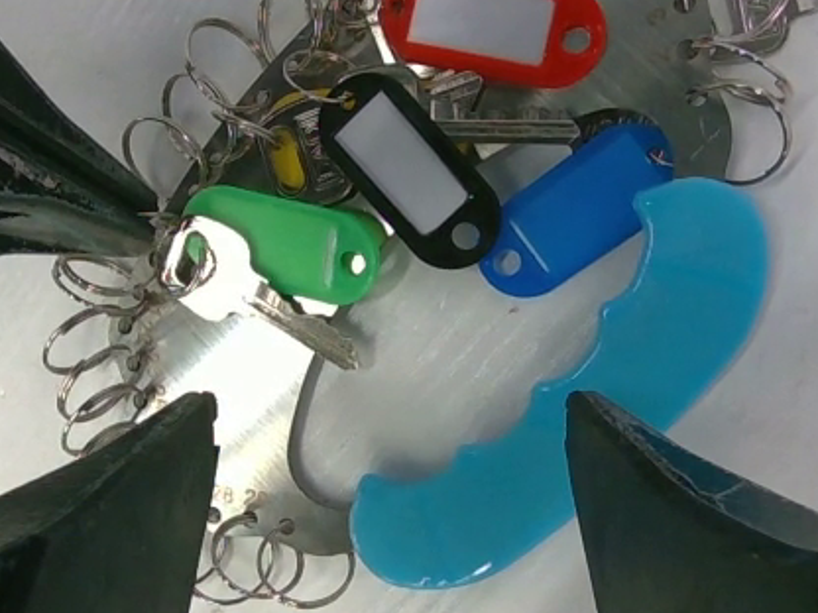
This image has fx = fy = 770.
If a visual-servo error is the blue handle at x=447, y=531's pixel position minus the green tag at x=315, y=252's, does the x part of that error point right or left?
=> right
Cropping steadily from the left border, which object starts losing pixels first: the green tag at x=315, y=252 or the blue handle?
=> the green tag
